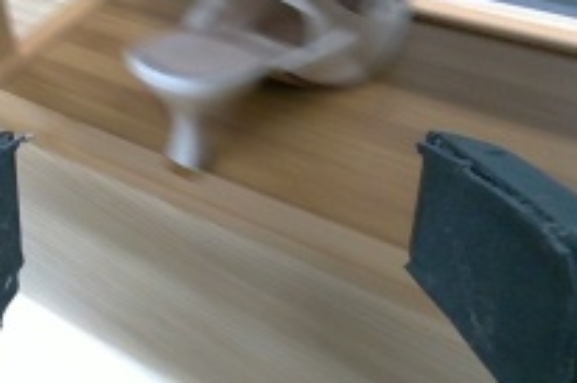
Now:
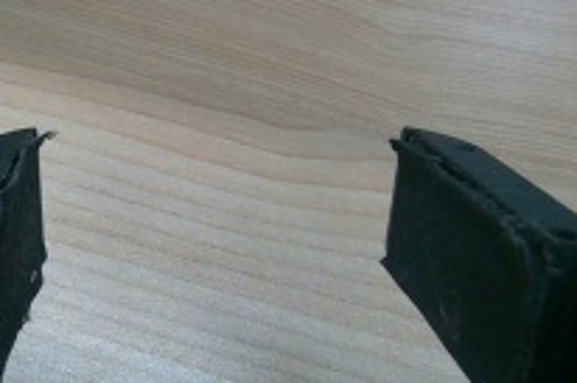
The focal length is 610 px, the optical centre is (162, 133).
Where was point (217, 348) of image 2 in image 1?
out of view
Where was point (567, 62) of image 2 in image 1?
out of view
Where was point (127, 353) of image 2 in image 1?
out of view
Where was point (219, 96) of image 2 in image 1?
out of view
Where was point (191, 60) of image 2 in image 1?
out of view
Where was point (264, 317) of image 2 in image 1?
out of view
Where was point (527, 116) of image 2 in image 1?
out of view
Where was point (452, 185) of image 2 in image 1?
on the gripper
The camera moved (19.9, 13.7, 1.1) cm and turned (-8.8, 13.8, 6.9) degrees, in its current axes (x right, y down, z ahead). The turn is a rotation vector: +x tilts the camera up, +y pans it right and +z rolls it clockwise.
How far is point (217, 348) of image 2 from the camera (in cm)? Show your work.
Same point in image 1: out of view, so can't triangulate
Estimated depth ≈ 13.3 cm
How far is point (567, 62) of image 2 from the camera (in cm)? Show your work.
Same point in image 1: out of view, so can't triangulate
Estimated depth ≈ 18.9 cm
